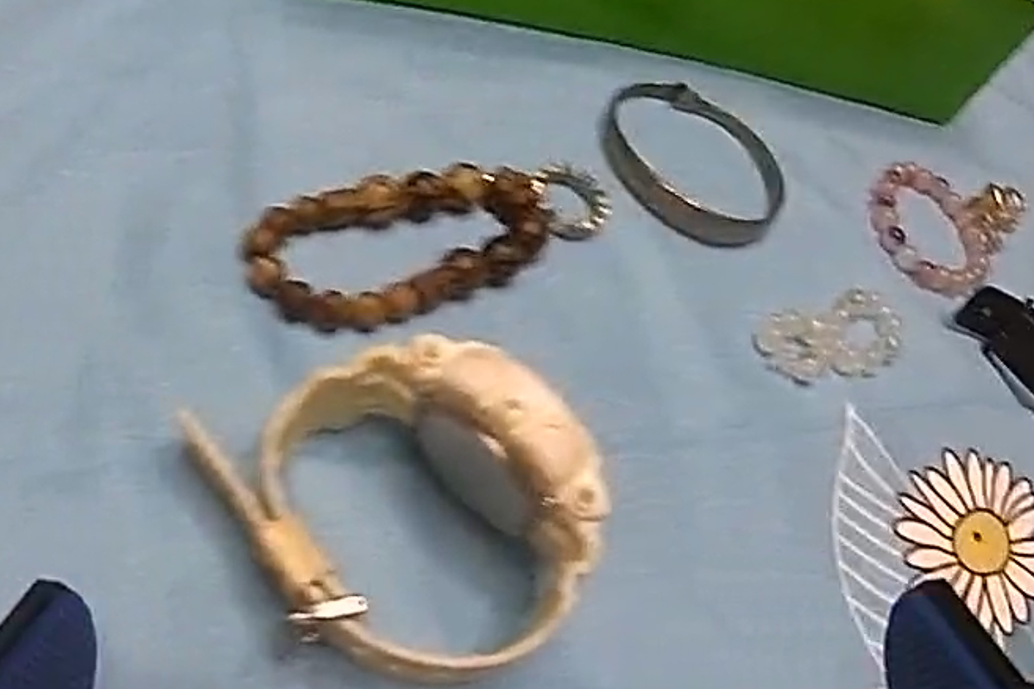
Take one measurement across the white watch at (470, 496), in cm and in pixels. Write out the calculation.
Physical size ~ 6.2 cm
Edges: (263, 567), (597, 453)
Size in the image = sqrt((597 - 263)**2 + (567 - 453)**2) = 353 px
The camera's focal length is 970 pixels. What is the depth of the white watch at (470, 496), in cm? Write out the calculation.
Depth = focal length * physical size / size in the image = 970 * 6.2 / 353 = 17.0 cm
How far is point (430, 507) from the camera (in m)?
0.20
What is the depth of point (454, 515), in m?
0.20
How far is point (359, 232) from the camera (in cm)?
22.8
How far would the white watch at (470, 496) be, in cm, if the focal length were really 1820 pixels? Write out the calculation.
Depth = focal length * physical size / size in the image = 1820 * 6.2 / 353 = 32.0 cm
